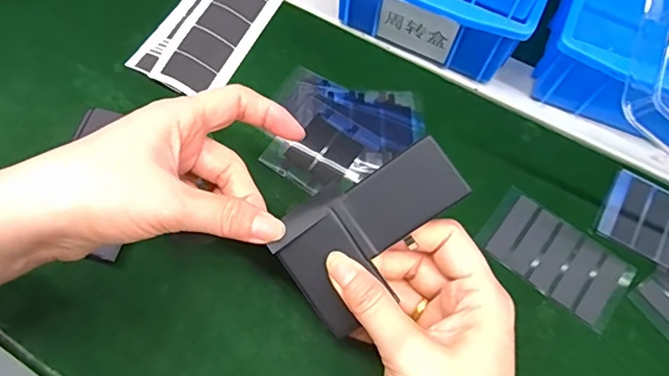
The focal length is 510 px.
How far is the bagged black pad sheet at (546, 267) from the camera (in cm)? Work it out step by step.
Edges: (492, 215), (618, 302)
Actual size ≈ 9.4 cm
Size in pixels = √((618 - 492)² + (302 - 215)²) = 153 px
Distance from the camera = focal length · actual size / size in pixels = 510 · 9.4 / 153 = 31.3 cm
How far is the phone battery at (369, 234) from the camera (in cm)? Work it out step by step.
Edges: (300, 290), (459, 172)
Actual size ≈ 9.4 cm
Size in pixels = √((459 - 300)² + (290 - 172)²) = 198 px
Distance from the camera = focal length · actual size / size in pixels = 510 · 9.4 / 198 = 24.2 cm
